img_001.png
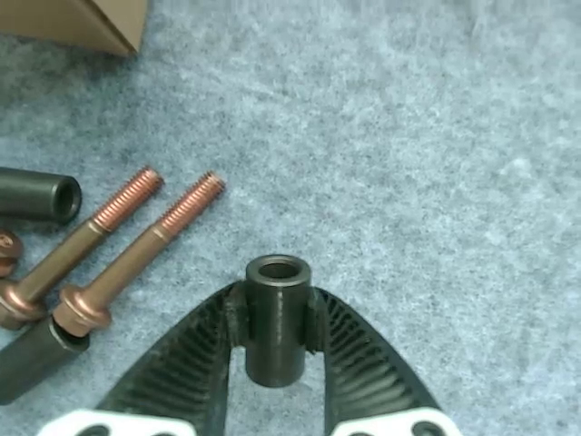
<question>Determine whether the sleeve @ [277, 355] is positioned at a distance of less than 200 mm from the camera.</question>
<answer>Yep.</answer>
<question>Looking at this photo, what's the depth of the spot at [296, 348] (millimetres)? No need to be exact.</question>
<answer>Around 118 mm.</answer>
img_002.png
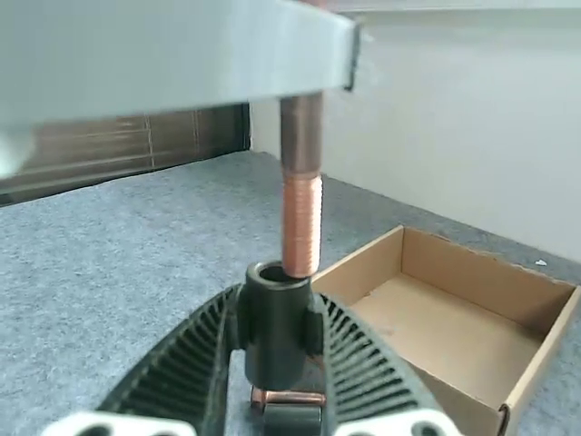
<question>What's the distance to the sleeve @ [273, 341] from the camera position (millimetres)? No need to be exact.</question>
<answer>Around 113 mm.</answer>
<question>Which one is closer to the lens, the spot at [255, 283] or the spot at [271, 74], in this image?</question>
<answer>The spot at [271, 74].</answer>
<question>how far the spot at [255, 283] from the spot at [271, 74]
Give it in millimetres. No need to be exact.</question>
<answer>Around 63 mm.</answer>
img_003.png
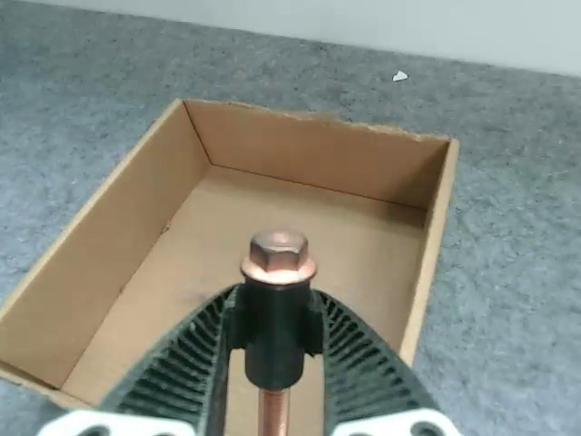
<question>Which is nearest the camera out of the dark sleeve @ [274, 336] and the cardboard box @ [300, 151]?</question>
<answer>The dark sleeve.</answer>
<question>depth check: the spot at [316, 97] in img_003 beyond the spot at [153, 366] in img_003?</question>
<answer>Yep.</answer>
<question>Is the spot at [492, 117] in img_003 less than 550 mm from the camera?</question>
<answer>Yep.</answer>
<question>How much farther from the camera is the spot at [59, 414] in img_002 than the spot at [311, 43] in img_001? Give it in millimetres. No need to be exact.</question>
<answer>101 mm.</answer>
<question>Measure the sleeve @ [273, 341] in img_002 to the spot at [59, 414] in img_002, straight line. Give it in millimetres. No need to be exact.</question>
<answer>Around 225 mm.</answer>
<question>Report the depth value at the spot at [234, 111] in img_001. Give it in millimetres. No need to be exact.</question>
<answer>Around 158 mm.</answer>
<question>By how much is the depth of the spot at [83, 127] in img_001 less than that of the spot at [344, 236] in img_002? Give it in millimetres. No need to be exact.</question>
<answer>322 mm.</answer>
